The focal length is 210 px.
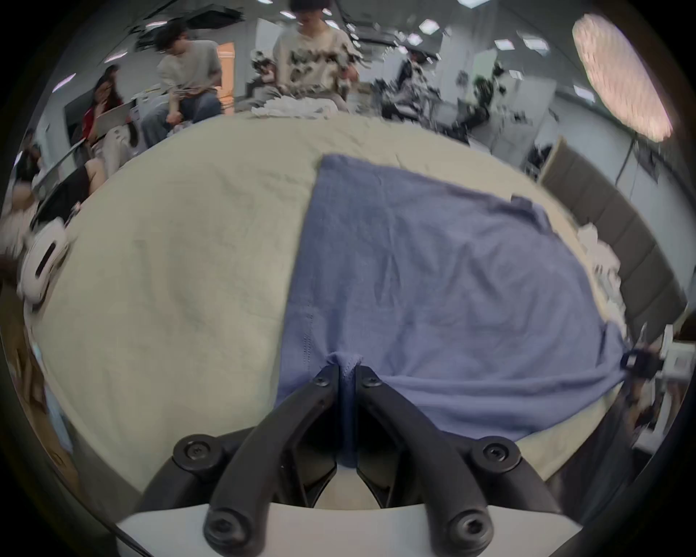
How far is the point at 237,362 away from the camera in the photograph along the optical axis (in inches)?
5.22

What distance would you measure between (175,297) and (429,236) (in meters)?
0.293

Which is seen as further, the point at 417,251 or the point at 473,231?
the point at 473,231

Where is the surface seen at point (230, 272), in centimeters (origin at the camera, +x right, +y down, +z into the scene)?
(-11.5, -0.7, 17.9)

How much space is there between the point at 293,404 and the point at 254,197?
0.890 feet

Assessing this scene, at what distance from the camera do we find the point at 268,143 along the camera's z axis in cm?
39.8

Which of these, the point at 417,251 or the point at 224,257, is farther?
the point at 417,251

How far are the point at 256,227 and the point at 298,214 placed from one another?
5.4 cm

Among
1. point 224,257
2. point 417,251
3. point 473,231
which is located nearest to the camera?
point 224,257

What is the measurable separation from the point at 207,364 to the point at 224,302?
0.057m

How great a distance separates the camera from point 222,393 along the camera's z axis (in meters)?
0.116

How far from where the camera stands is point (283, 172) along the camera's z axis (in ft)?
1.002

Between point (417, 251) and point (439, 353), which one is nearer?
point (439, 353)

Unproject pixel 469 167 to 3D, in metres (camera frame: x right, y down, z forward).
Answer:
(0.395, -0.366, 0.533)

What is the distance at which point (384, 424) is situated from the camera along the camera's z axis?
62mm

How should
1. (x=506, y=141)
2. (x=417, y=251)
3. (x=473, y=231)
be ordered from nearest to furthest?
1. (x=417, y=251)
2. (x=473, y=231)
3. (x=506, y=141)

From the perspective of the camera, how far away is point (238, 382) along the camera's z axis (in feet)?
0.408

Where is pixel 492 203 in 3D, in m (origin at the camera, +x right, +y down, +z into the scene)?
(0.286, -0.149, 0.326)

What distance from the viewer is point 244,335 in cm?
14.6

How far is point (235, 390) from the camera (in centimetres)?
12.0

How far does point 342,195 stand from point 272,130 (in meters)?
0.443

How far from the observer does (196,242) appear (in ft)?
0.638

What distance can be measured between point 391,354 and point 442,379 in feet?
0.163
